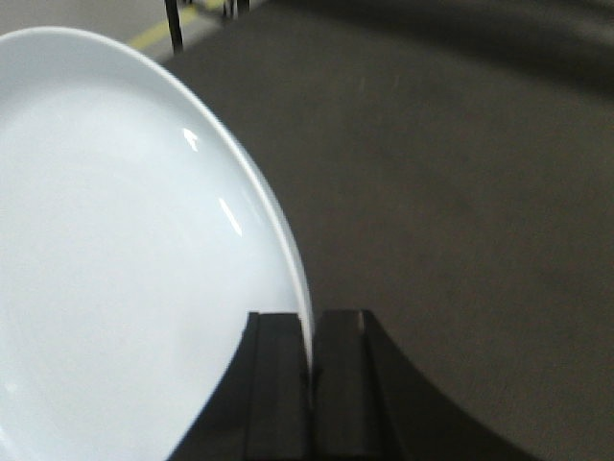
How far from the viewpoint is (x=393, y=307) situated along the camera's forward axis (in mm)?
512

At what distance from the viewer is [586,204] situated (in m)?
0.64

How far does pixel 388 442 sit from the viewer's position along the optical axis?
7.7cm

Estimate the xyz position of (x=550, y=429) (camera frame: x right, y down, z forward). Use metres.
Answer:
(0.218, 0.193, 0.429)

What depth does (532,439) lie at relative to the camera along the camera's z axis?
0.42 meters

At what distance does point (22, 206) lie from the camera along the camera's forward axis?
0.17 metres

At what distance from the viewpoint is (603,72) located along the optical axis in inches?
32.08

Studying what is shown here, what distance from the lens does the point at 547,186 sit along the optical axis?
0.66 meters

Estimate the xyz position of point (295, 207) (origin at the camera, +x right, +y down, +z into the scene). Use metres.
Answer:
(-0.015, -0.009, 0.611)

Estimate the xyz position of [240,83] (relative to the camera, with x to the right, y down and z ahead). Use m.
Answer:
(-0.112, -0.222, 0.803)

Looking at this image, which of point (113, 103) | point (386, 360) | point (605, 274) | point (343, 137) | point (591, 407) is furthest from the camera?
point (343, 137)

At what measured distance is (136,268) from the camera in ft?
0.53

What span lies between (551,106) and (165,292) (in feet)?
2.63

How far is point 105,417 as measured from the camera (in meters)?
0.17

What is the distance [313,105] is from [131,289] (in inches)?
25.46

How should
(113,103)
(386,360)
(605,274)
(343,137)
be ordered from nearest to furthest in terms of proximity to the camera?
(386,360) < (113,103) < (605,274) < (343,137)

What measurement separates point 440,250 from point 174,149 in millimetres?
467

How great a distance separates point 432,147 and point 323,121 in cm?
17.0

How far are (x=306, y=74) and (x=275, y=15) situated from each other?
0.22 m

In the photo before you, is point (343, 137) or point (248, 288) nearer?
point (248, 288)

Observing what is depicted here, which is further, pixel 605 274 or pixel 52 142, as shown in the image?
pixel 605 274

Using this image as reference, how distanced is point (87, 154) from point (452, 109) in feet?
2.30

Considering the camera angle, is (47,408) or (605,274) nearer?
(47,408)
